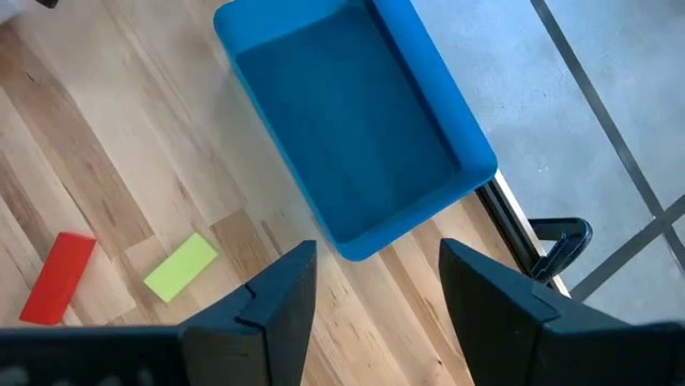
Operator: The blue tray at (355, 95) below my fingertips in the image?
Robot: No.
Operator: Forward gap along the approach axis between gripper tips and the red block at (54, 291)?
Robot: 14.9 cm.
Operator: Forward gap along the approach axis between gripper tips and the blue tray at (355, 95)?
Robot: 31.2 cm.
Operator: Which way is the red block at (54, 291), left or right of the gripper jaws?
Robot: Left.
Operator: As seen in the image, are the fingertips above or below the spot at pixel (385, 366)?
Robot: Above.
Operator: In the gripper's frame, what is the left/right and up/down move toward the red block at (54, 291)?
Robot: Left 26.3 cm, then down 12.5 cm.
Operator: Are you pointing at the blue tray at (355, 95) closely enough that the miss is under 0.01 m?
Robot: No.
